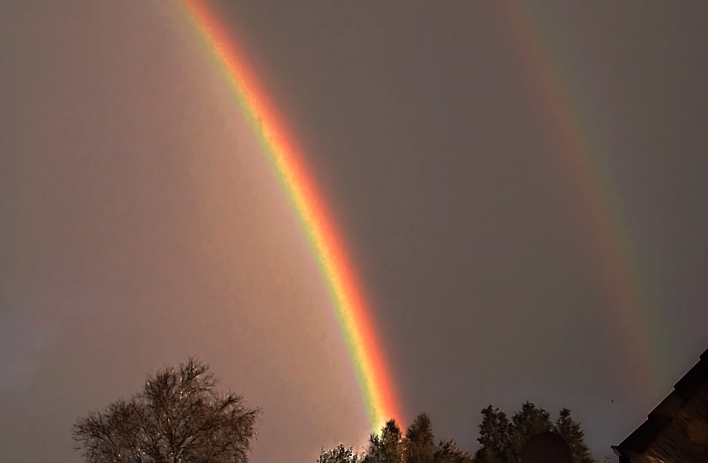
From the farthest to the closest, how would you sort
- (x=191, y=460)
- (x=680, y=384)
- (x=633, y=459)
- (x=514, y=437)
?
(x=514, y=437) → (x=191, y=460) → (x=633, y=459) → (x=680, y=384)

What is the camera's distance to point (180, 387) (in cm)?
3597

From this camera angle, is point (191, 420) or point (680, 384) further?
point (191, 420)

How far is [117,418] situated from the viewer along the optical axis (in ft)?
117

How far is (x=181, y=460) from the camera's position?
34781mm

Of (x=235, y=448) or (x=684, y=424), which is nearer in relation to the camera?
(x=684, y=424)

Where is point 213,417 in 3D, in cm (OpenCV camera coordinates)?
(-721, 956, 3531)

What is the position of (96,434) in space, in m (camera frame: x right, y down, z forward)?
(-13.47, 10.61, 35.84)

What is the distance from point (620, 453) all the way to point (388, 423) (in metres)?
38.2

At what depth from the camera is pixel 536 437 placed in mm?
11219

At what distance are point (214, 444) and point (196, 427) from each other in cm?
131

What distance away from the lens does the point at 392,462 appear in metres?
48.3

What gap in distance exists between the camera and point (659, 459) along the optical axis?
11.3 meters

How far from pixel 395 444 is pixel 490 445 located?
7.10 metres

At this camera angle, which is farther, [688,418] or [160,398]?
[160,398]

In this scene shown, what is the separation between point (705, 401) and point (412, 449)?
132 feet

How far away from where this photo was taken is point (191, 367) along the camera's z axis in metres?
36.3

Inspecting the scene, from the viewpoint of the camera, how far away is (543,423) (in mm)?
44375

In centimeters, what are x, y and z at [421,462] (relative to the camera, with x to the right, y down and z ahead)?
(462, 1572, 4669)

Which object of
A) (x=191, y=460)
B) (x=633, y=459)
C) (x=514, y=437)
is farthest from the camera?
(x=514, y=437)

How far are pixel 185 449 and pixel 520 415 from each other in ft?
72.9

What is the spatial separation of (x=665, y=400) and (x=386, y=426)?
134ft

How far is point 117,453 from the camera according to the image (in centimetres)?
3553
